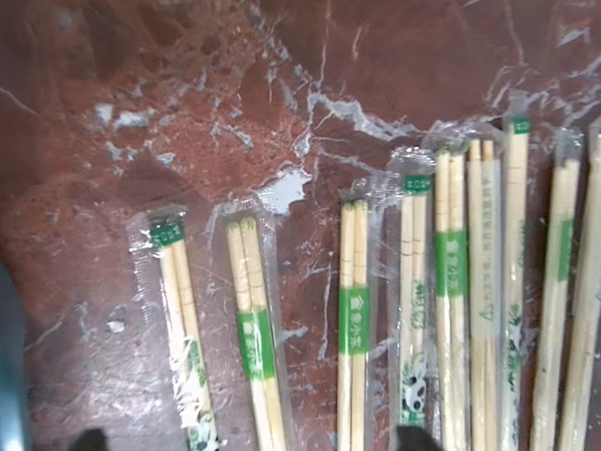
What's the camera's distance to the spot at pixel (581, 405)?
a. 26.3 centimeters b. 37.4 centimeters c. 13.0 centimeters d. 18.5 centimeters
a
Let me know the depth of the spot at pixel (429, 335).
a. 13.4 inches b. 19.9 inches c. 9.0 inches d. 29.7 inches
c
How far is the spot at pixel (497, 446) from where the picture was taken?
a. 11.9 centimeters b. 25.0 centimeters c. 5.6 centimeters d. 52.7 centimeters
b
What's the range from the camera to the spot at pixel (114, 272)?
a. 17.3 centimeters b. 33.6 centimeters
a
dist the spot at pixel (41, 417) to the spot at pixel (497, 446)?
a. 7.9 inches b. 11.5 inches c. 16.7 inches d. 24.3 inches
a
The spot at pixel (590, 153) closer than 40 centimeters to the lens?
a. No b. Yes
b
